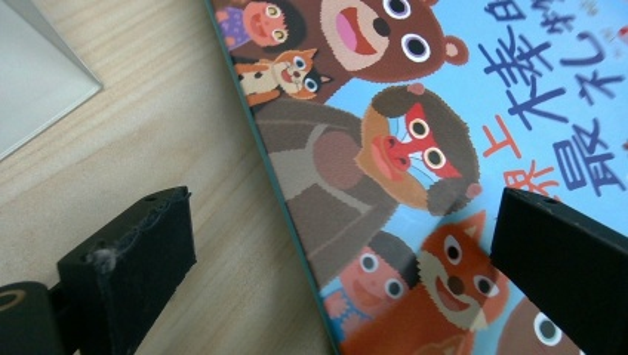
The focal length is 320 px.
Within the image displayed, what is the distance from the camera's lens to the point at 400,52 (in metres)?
0.115

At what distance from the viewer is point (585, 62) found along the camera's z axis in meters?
0.131

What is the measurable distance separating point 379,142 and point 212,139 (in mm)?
59

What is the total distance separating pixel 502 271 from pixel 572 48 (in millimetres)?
108

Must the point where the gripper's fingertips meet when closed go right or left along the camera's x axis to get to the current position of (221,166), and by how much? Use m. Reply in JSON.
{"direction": "left", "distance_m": 0.043}

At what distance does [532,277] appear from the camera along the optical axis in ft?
0.255

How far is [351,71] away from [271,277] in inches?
2.94

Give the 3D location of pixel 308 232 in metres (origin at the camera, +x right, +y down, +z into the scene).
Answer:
(-0.001, 0.014, 0.083)

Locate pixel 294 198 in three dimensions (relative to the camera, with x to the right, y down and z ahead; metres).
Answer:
(-0.005, 0.006, 0.085)

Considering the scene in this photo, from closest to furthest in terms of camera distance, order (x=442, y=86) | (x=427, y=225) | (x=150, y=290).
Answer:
1. (x=150, y=290)
2. (x=427, y=225)
3. (x=442, y=86)

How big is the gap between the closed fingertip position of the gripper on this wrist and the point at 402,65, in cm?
5.1

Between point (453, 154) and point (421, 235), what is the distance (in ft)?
0.092

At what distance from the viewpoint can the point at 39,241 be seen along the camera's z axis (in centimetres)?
9.3

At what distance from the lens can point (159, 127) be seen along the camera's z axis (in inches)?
4.39

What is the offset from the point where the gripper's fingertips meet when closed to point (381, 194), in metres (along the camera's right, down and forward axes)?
(0.009, -0.002, -0.023)

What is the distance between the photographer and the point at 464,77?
0.118m

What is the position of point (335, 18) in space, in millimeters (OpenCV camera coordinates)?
(7, -52, 104)

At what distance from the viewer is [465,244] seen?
0.091 m

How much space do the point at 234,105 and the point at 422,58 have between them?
0.072m

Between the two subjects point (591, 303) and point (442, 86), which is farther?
point (442, 86)

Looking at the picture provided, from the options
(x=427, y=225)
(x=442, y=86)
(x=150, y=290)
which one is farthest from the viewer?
(x=442, y=86)

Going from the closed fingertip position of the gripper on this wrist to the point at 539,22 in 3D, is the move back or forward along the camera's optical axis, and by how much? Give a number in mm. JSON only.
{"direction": "forward", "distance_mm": 20}

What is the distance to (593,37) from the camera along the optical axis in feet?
0.447

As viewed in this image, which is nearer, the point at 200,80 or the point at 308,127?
the point at 308,127

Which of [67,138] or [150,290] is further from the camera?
[67,138]

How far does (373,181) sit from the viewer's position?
0.302 ft

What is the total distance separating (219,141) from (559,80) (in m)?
0.134
